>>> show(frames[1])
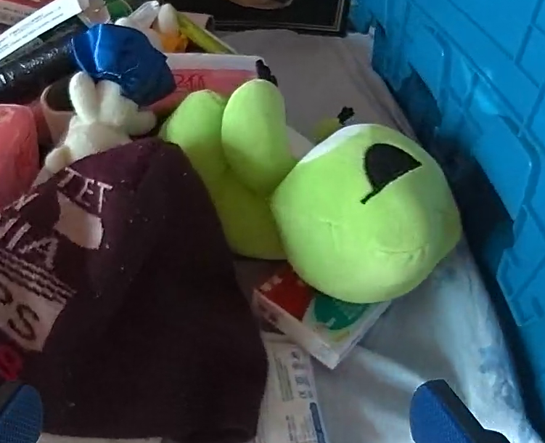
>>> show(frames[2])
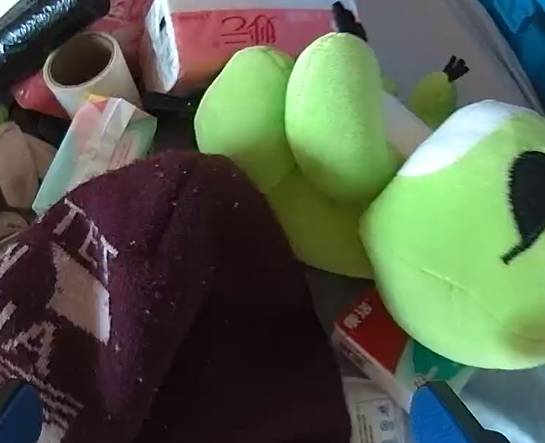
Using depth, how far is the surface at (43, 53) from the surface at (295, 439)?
approx. 9.7 inches
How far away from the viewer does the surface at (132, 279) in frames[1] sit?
approx. 8.1 inches
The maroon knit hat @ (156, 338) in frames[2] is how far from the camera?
approx. 5.6 inches
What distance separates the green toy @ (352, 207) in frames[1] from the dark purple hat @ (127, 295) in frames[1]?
approx. 4.6 inches
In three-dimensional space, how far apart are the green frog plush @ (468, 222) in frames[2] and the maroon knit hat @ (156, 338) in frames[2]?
approx. 4.4 inches
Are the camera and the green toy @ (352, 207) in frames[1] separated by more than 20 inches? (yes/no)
no
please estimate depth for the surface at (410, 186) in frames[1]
approx. 8.6 inches
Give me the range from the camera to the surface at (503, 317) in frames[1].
approx. 11.1 inches
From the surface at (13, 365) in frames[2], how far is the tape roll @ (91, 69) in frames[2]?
approx. 7.2 inches
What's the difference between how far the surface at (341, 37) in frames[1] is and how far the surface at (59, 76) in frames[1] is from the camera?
approx. 11.1 inches
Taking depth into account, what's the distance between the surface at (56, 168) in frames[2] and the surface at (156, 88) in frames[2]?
approx. 2.8 inches
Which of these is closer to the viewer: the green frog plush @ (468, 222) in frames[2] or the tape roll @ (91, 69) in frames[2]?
the green frog plush
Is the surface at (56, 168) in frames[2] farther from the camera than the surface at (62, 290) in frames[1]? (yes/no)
yes
